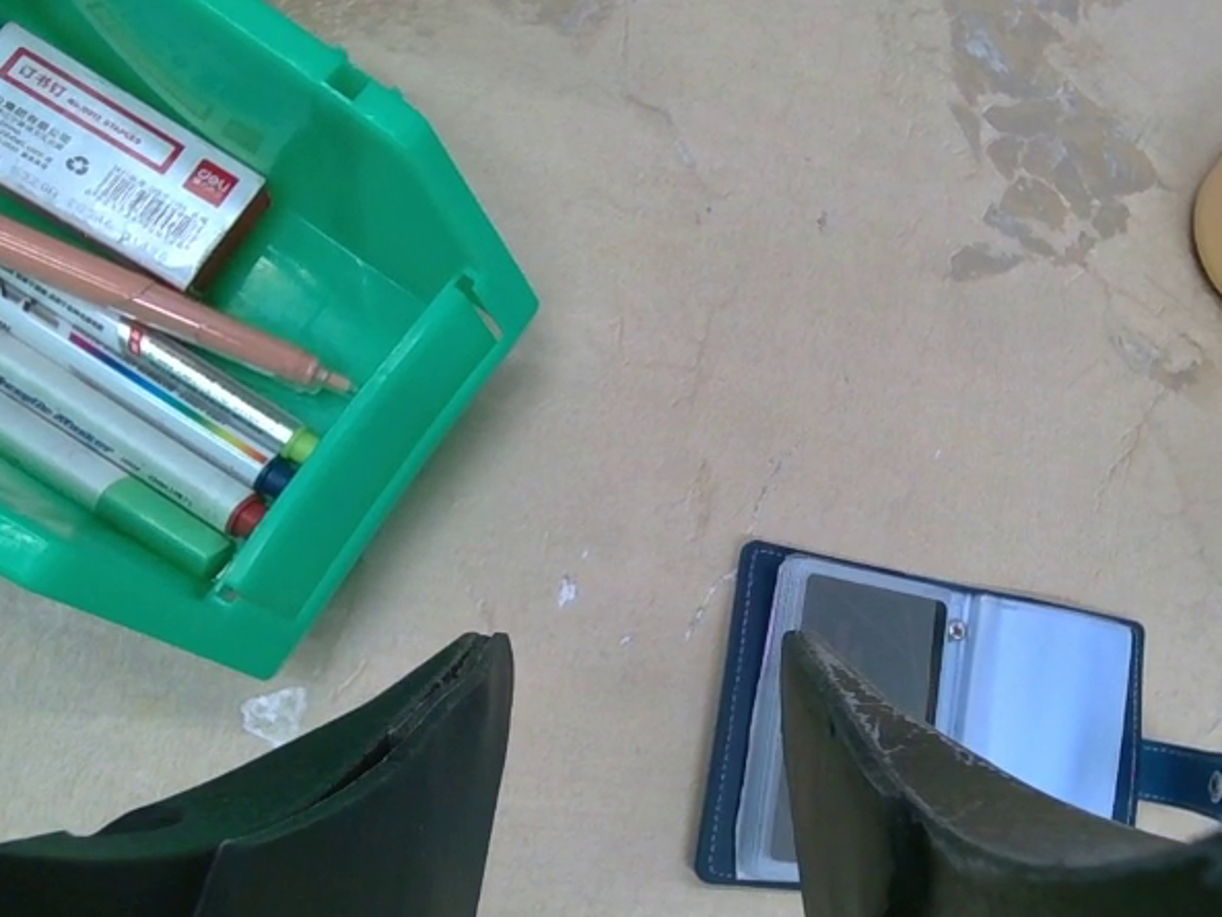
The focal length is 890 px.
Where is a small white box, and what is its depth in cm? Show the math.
Position in the image: (91, 147)
Edge pixels: (55, 218), (131, 95)
Size in pixels = sqrt((131 - 55)**2 + (218 - 95)**2) = 145 px
Physical size ~ 3.7 cm
Depth = focal length * physical size / size in pixels = 890 * 3.7 / 145 = 22.7 cm
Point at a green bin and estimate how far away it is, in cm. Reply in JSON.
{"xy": [421, 371], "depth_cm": 21.9}
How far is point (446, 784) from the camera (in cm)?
10.4
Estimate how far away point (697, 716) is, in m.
0.271
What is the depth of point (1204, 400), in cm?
35.2
